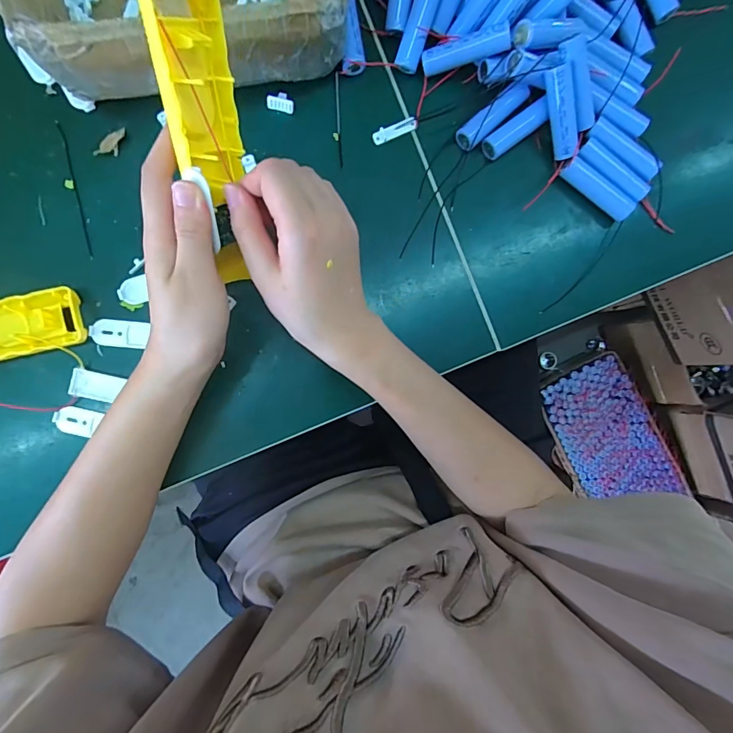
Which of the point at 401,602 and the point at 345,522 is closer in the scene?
the point at 401,602

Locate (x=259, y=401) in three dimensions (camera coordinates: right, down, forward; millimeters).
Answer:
(-86, 28, 340)

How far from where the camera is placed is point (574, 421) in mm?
970

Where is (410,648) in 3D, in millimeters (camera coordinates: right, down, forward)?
(24, 155, 234)

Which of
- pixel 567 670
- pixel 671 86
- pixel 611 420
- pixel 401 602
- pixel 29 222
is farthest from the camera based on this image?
pixel 611 420

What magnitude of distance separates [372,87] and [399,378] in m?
0.24

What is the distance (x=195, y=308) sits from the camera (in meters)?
0.24

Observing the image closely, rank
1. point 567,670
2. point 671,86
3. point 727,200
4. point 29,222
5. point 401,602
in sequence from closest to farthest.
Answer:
point 567,670, point 401,602, point 29,222, point 727,200, point 671,86

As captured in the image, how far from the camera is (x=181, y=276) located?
0.24m

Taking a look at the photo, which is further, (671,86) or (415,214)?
(671,86)

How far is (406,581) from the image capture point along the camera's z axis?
271 millimetres

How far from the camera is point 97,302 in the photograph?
1.071ft

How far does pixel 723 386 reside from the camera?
0.91 m

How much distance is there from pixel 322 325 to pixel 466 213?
6.77 inches

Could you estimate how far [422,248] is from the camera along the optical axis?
1.135 feet

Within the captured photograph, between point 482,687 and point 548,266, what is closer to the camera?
point 482,687

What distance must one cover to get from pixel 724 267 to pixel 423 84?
607 mm

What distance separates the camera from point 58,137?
1.059 ft

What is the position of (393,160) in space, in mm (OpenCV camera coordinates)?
(22, -166, 343)

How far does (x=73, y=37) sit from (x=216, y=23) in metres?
0.10

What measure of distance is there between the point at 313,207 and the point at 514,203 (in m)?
0.20

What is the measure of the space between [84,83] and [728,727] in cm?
47.4

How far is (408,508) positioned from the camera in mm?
386
